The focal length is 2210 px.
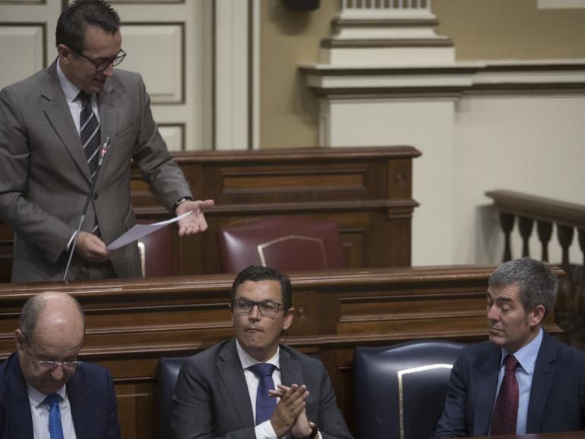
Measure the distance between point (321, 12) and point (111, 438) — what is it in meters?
6.17

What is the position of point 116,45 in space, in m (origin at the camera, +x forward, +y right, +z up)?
(6.09, -0.48, 0.48)

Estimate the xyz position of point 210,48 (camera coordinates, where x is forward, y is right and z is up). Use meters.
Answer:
(11.43, -0.43, 0.88)

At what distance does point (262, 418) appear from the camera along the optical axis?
5.95 m

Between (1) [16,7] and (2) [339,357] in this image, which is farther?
(1) [16,7]

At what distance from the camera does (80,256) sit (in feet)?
21.2

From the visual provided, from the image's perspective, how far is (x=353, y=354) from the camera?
6.63 metres

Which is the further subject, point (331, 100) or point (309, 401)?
point (331, 100)

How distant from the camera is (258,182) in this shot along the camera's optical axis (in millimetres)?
9367

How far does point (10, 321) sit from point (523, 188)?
6379 millimetres

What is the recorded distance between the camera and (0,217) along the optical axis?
6.36 meters

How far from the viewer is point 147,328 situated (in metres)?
6.36

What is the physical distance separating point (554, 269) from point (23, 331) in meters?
2.10

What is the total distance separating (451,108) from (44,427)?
20.9 feet

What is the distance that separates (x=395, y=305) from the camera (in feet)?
22.3

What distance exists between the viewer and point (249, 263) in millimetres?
8375

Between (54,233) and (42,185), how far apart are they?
0.91 feet

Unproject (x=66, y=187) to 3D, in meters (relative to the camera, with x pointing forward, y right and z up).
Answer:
(6.37, -0.65, 0.09)

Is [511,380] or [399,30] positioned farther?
[399,30]

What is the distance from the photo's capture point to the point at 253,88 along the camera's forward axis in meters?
11.4

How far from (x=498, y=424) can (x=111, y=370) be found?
1114 mm
